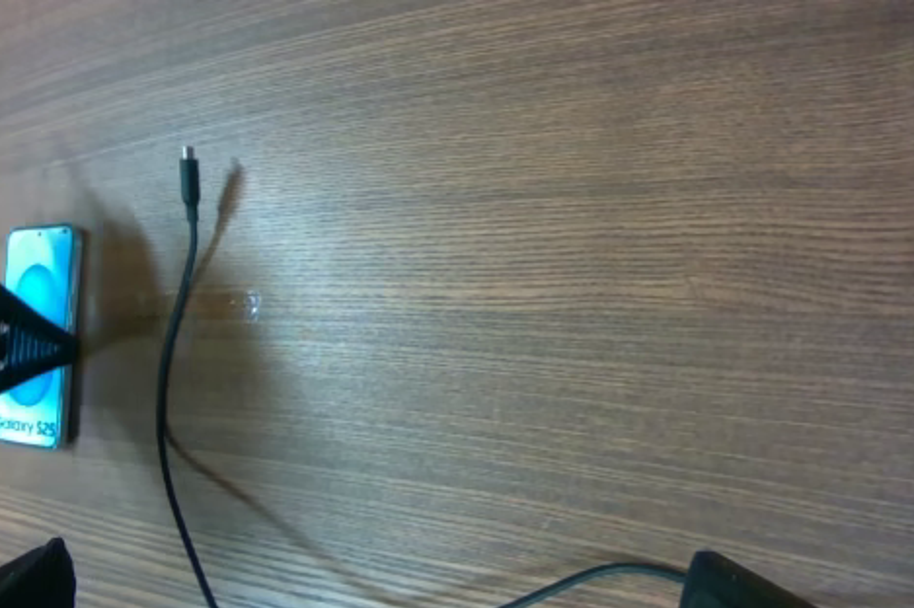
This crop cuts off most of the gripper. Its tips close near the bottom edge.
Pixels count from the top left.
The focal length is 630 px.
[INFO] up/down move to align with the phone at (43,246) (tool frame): Down by 3.9 centimetres
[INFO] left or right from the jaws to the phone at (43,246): Left
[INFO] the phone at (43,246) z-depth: 41.2 centimetres
